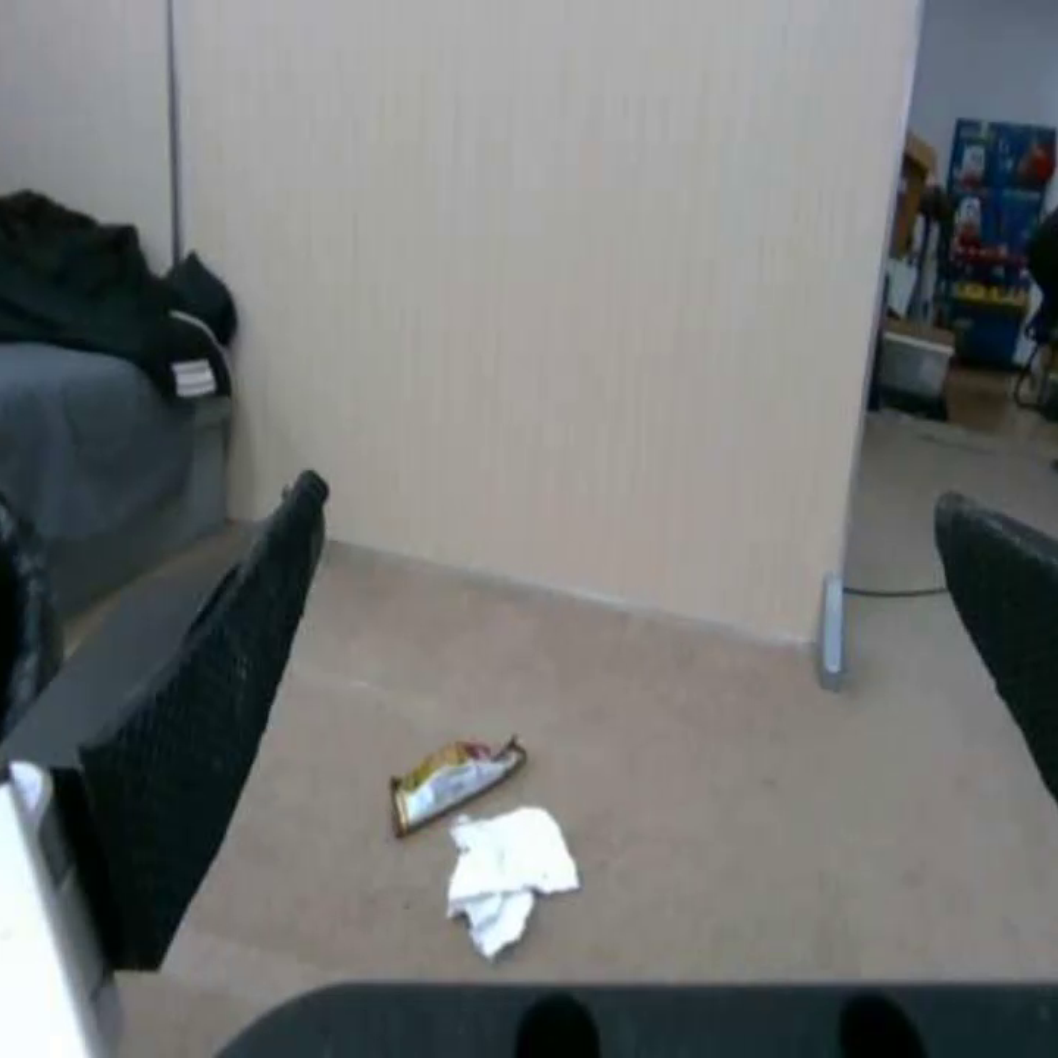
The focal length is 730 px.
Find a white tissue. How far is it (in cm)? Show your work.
Pixel: (513, 857)
Opposite edges: (447, 913), (554, 822)
Size in the image = √((554 − 447)² + (913 − 822)²) = 140 px
True size ≈ 15.6 cm
Distance from the camera = focal length × true size / size in the image = 730 × 15.6 / 140 = 81.3 cm
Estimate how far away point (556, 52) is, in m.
1.222
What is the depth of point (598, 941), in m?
0.707
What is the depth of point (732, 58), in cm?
118.1
